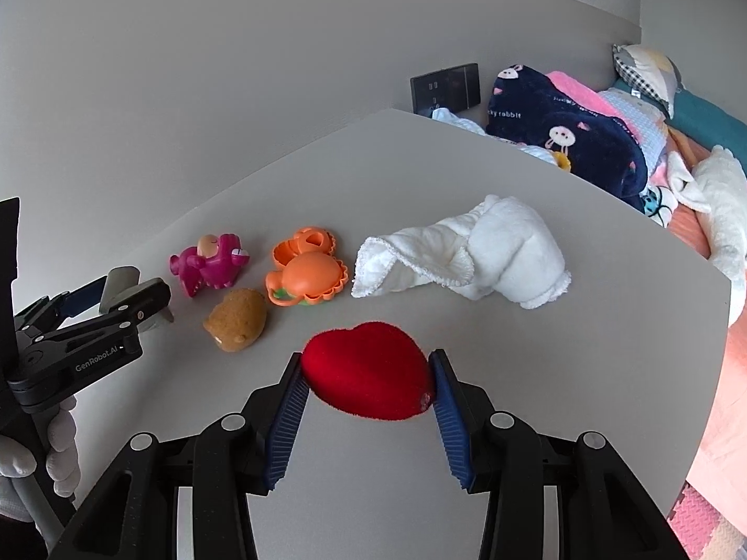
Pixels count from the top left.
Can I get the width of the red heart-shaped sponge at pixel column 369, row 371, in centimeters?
Approximately 4 centimeters.
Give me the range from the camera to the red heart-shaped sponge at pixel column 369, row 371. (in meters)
Looks like 0.10 meters.
